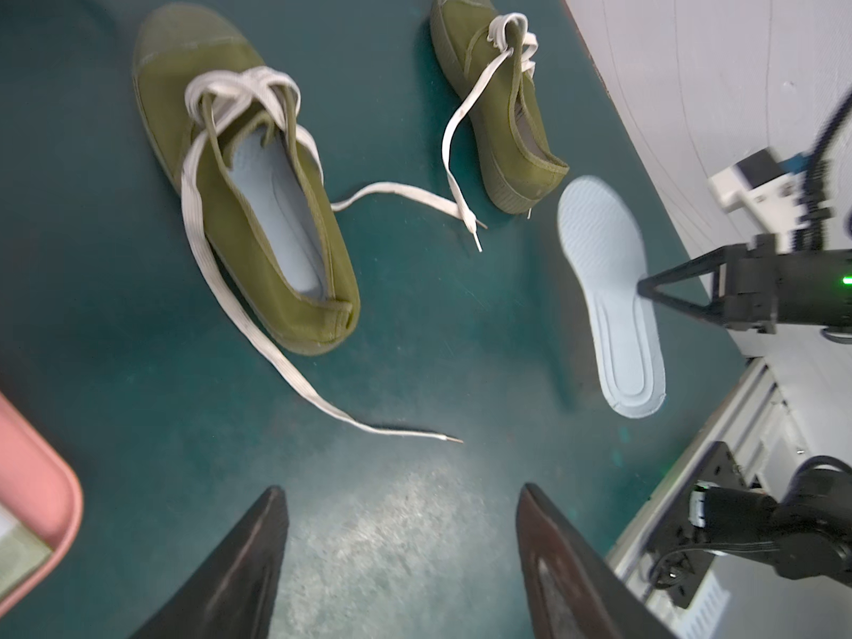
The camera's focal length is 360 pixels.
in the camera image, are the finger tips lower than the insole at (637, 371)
yes
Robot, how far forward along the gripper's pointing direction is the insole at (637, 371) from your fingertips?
26.9cm
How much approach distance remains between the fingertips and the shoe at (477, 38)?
38.3cm
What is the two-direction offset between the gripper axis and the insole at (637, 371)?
right: 26.8cm / down: 15.2cm
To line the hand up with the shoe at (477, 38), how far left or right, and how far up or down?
right: 7.9cm / up: 15.6cm
